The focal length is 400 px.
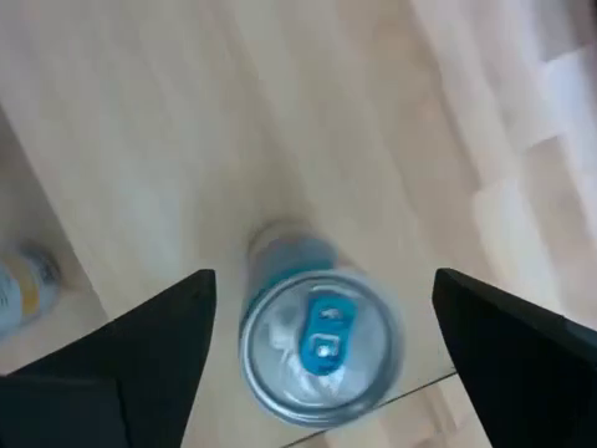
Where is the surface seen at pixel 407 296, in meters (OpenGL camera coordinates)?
(0.072, -0.048, -0.269)

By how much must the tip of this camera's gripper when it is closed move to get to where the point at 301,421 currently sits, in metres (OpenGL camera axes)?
(-0.009, -0.042, -0.012)

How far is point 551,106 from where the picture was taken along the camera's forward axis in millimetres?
306

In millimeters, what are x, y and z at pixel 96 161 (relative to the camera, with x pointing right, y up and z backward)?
(-120, 37, -238)

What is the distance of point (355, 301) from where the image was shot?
0.125m

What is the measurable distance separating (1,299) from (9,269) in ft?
0.082

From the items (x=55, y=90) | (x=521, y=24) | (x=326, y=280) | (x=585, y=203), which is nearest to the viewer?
(x=326, y=280)

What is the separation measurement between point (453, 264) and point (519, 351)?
0.254m

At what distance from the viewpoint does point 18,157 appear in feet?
0.899

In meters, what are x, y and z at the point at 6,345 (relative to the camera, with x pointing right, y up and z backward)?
(-0.211, -0.088, -0.289)

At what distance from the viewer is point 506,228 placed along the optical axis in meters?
0.315

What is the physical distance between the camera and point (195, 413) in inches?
10.39

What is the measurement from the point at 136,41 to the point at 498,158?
0.866 feet

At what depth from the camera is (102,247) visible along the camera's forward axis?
9.63 inches

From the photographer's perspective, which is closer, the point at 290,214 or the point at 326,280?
the point at 326,280

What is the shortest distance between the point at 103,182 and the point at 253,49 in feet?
0.392

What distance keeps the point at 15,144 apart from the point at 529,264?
0.390 metres

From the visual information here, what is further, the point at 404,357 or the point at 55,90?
the point at 404,357

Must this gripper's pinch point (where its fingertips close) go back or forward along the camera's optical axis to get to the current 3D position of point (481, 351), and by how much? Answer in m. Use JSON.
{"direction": "back", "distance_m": 0.024}

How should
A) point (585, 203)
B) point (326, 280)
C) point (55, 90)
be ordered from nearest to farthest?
point (326, 280) < point (55, 90) < point (585, 203)

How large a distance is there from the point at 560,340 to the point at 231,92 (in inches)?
8.50

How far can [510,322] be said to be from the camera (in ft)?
0.249

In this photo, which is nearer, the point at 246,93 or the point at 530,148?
the point at 246,93

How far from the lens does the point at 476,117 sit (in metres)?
0.302

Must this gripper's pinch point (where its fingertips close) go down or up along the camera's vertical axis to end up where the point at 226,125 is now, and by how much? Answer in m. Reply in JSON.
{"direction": "up", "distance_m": 0.077}

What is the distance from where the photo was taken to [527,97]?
11.96 inches

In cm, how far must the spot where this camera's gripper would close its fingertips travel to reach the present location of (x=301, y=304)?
1.8
